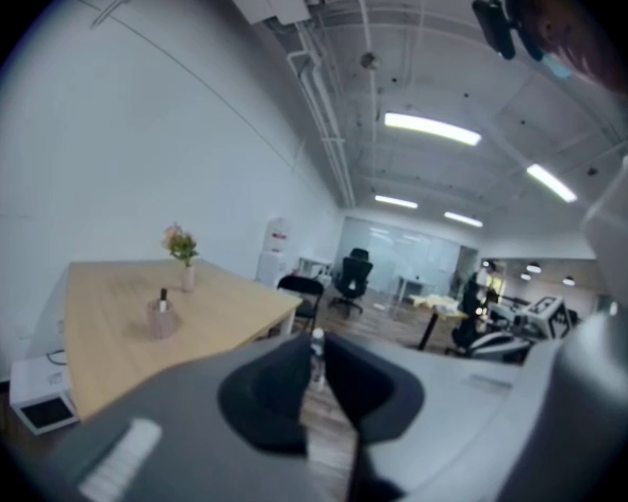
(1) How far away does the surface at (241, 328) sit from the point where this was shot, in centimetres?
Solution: 51.4
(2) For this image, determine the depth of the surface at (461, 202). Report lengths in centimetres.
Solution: 412.2
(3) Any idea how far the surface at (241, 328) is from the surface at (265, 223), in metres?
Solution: 1.719
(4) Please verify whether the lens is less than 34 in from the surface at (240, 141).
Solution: No
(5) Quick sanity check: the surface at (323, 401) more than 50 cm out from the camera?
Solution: Yes
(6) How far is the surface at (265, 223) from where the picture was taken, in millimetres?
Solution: 2065
